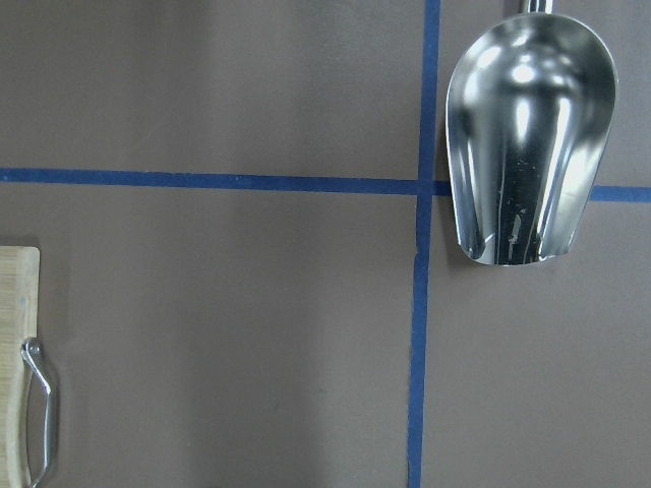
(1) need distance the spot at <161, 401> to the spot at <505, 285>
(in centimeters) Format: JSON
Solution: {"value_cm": 24.4}
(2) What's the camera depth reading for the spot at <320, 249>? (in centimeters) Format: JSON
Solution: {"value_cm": 31.6}
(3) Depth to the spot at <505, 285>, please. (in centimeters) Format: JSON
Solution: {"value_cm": 31.1}
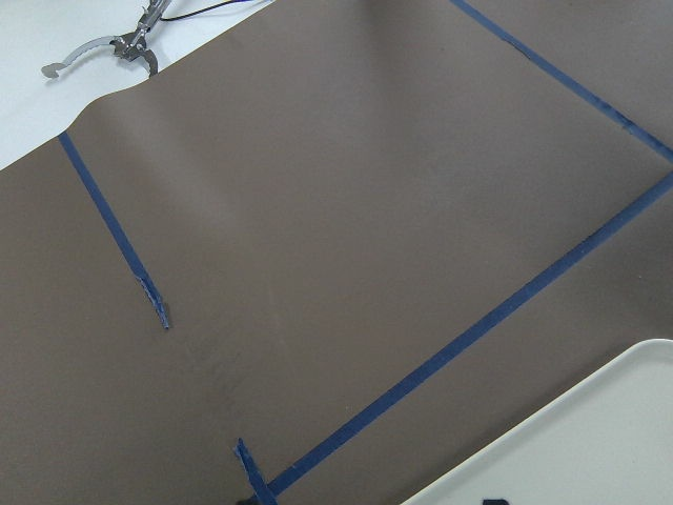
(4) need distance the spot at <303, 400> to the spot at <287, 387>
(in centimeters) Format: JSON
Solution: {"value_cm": 1.5}
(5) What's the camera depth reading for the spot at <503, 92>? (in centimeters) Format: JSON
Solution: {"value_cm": 43.6}
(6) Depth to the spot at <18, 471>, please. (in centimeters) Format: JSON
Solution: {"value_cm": 35.8}
